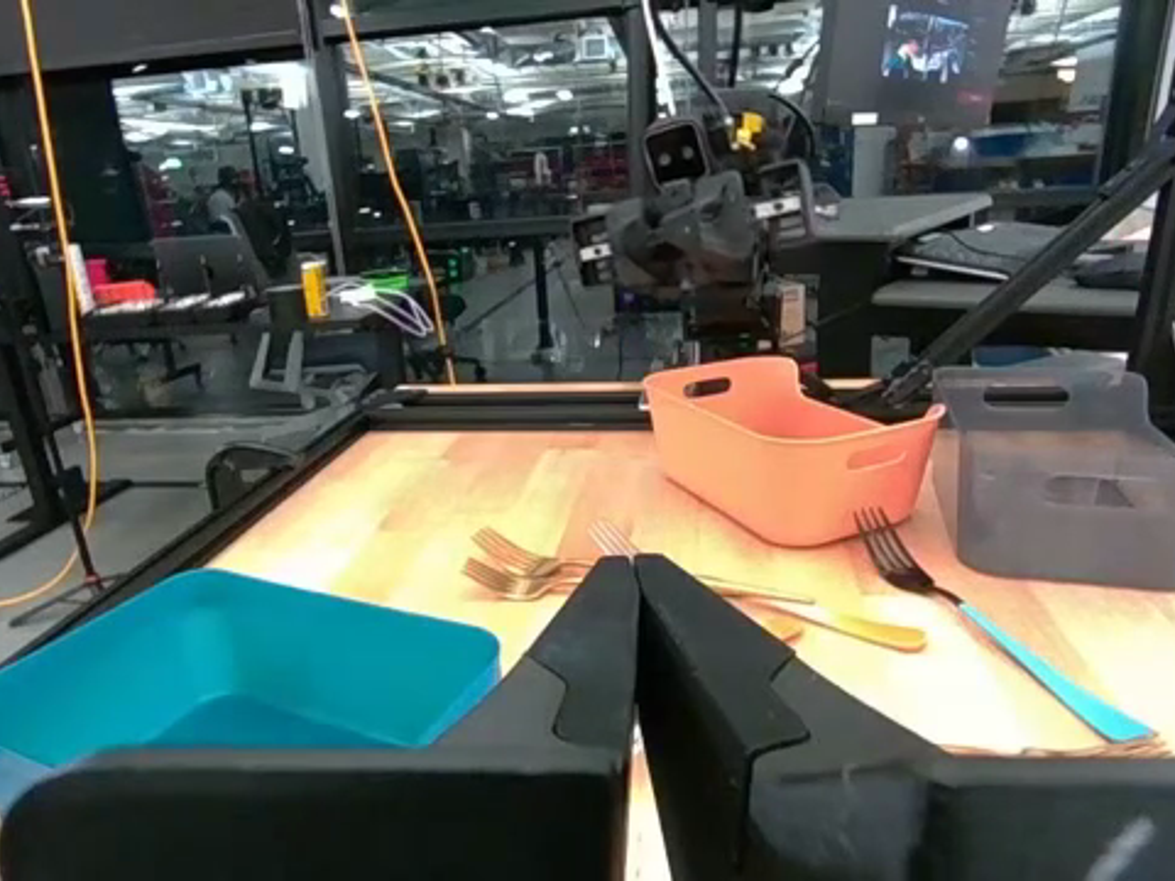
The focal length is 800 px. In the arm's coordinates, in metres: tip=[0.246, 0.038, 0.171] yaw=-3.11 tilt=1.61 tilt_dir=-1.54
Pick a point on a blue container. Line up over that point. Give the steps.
Blue container: at (228, 674)
Where the gripper would land: below the picture
Gap right in the picture ≈ -0.184 m
Gap up in the picture ≈ 0.246 m
Picture right, in the arm's axes = (cos(yaw), sin(yaw)) = (cos(-3.11), sin(-3.11)) = (-1.000, -0.032)
Picture up, in the arm's axes = (-sin(yaw), cos(yaw)) = (0.032, -1.000)
Move = gap right × picture right + gap up × picture up = -0.184 × (-1.000, -0.032) + 0.246 × (0.032, -1.000) = (0.192, -0.240) m
Goal = tip + move = (0.246, 0.038) + (0.192, -0.240) = (0.438, -0.202) m
Distance to move = √(0.192² + (-0.240)²) = 0.307 m
Already lined up (within 0.02 m)? 0.307 ≥ 0.02, so no
